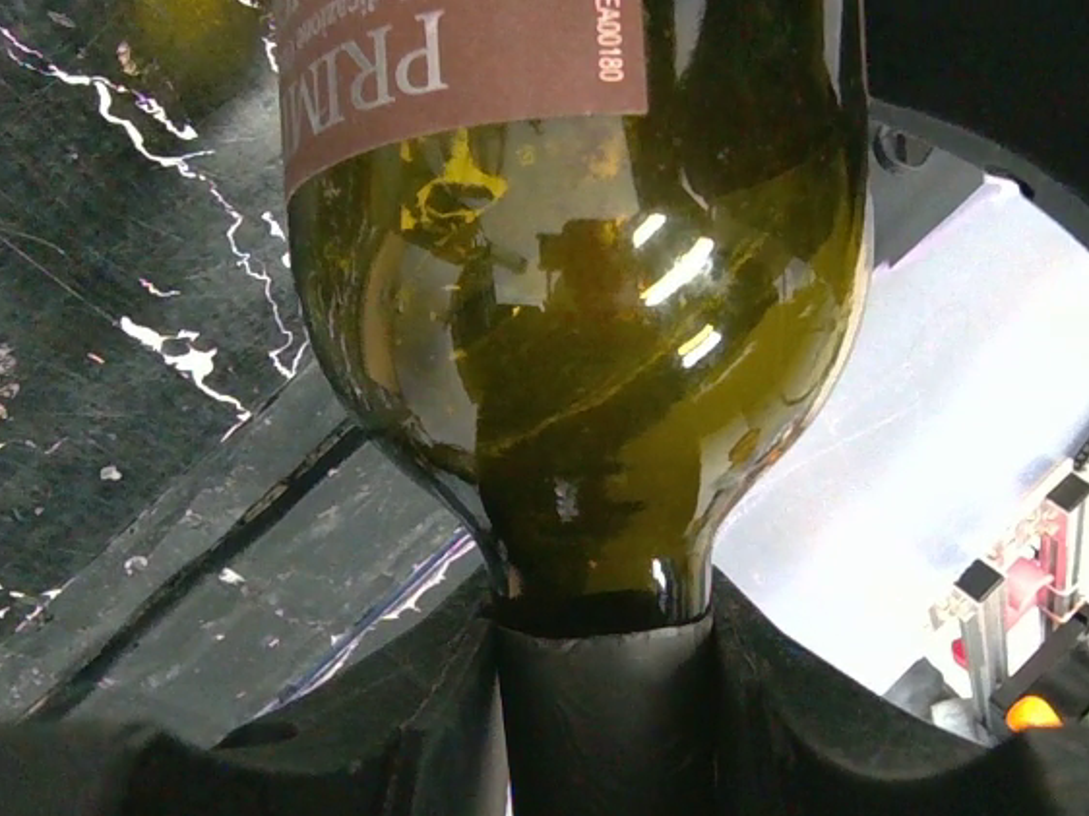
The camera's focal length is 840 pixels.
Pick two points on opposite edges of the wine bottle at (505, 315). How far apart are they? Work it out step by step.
Real span ≈ 6.6 cm
Endpoints: (307, 315), (859, 315)
Apparent span = 859 - 307 = 552 px
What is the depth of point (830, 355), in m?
0.10
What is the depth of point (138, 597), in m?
0.26
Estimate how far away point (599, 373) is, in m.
0.09
